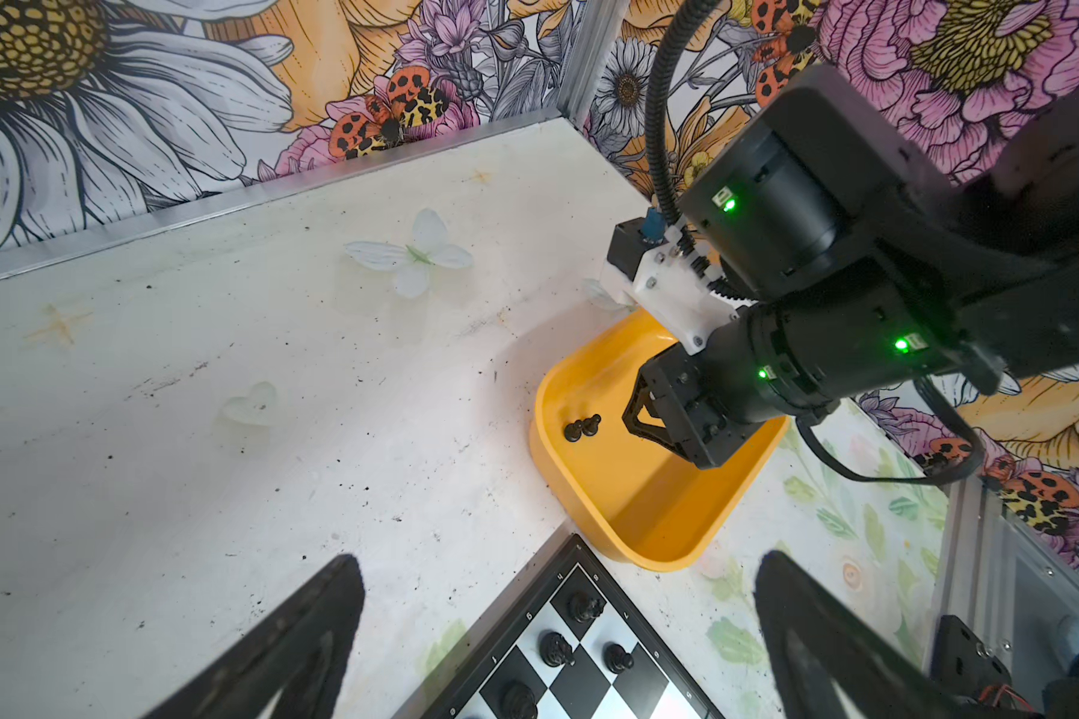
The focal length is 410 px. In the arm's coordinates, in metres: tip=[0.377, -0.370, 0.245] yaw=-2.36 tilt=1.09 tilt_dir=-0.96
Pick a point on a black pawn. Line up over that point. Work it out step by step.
Black pawn: at (554, 645)
Going straight down, the gripper lands at: (455, 623)
Gap right in the picture ≈ 0.063 m
Gap up in the picture ≈ -0.012 m
Picture right, in the arm's axes = (cos(yaw), sin(yaw)) = (cos(-2.36), sin(-2.36)) = (-0.710, -0.704)
Picture up, in the arm's axes = (-sin(yaw), cos(yaw)) = (0.704, -0.710)
Move = gap right × picture right + gap up × picture up = 0.063 × (-0.710, -0.704) + (-0.012) × (0.704, -0.710) = (-0.053, -0.036) m
New position = tip + move = (0.377, -0.370) + (-0.053, -0.036) = (0.324, -0.406) m
Distance to move = √((-0.053)² + (-0.036)²) = 0.064 m
Lined up to begin with (within 0.02 m)? 0.064 ≥ 0.02, so no
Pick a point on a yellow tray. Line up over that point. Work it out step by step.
Yellow tray: at (650, 507)
Going straight down, the gripper lands at: (455, 623)
Gap right in the picture ≈ 0.157 m
Gap up in the picture ≈ 0.081 m
Picture right, in the arm's axes = (cos(yaw), sin(yaw)) = (cos(-2.36), sin(-2.36)) = (-0.710, -0.704)
Picture up, in the arm's axes = (-sin(yaw), cos(yaw)) = (0.704, -0.710)
Move = gap right × picture right + gap up × picture up = 0.157 × (-0.710, -0.704) + 0.081 × (0.704, -0.710) = (-0.054, -0.168) m
New position = tip + move = (0.377, -0.370) + (-0.054, -0.168) = (0.323, -0.538) m
Distance to move = √((-0.054)² + (-0.168)²) = 0.176 m
Lined up to begin with (within 0.02 m)? 0.176 ≥ 0.02, so no
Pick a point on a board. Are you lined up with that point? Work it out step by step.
Board: at (578, 690)
Going straight down, the gripper lands at: (455, 623)
Gap right in the picture ≈ 0.082 m
Gap up in the picture ≈ -0.035 m
Picture right, in the arm's axes = (cos(yaw), sin(yaw)) = (cos(-2.36), sin(-2.36)) = (-0.710, -0.704)
Picture up, in the arm's axes = (-sin(yaw), cos(yaw)) = (0.704, -0.710)
Move = gap right × picture right + gap up × picture up = 0.082 × (-0.710, -0.704) + (-0.035) × (0.704, -0.710) = (-0.083, -0.033) m
New position = tip + move = (0.377, -0.370) + (-0.083, -0.033) = (0.294, -0.403) m
Distance to move = √((-0.083)² + (-0.033)²) = 0.089 m
Lined up (within 0.02 m)? 0.089 ≥ 0.02, so no
